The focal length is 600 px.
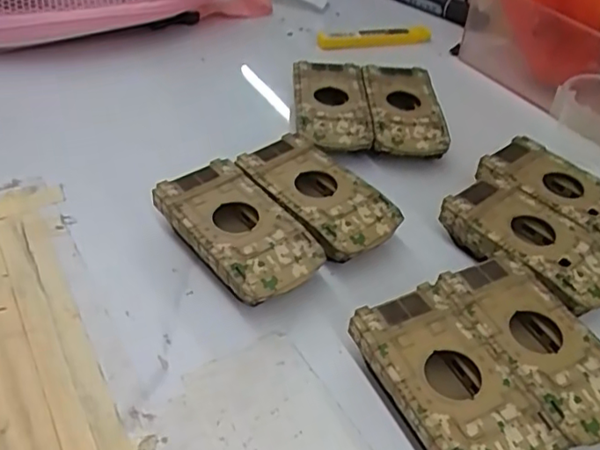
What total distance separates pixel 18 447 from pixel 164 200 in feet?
0.455

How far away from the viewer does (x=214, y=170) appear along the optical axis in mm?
339

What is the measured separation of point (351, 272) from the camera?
1.072ft

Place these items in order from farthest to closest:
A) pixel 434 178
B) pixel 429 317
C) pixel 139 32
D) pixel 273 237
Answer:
pixel 139 32
pixel 434 178
pixel 273 237
pixel 429 317

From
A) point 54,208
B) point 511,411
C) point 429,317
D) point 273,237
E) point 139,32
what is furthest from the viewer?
point 139,32

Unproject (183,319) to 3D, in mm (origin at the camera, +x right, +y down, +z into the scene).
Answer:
(-58, 47, 297)

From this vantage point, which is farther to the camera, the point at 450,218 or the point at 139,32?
the point at 139,32

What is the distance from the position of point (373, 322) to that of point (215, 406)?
3.11 inches

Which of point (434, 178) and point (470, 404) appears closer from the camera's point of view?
point (470, 404)

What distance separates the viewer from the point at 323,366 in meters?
0.284

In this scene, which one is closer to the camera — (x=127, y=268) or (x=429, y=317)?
(x=429, y=317)

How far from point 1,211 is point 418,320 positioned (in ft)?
0.785

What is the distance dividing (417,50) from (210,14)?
18.6 centimetres

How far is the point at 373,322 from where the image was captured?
10.63 inches

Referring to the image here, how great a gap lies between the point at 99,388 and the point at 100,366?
0.038 ft

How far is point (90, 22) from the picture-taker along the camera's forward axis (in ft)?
1.494

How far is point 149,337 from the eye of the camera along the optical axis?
0.933 ft

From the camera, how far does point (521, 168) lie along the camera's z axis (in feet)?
1.199

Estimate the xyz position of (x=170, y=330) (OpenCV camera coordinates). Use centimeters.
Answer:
(-6.3, 5.1, 28.9)

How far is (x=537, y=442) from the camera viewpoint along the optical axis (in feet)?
0.777

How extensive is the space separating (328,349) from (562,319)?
0.112 metres

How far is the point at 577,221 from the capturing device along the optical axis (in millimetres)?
335

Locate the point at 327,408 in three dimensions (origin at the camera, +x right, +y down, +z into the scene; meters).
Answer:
(0.012, 0.082, 0.267)
